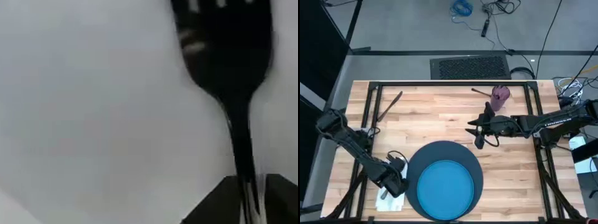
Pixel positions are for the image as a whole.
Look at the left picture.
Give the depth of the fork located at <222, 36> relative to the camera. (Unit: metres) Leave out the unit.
0.098
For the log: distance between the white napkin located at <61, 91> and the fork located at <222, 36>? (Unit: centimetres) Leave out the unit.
5.0
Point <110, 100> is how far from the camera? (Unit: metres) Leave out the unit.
0.111
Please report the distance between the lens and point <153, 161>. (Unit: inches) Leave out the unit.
4.5
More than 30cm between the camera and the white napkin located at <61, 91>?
no
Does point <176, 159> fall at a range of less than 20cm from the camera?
yes
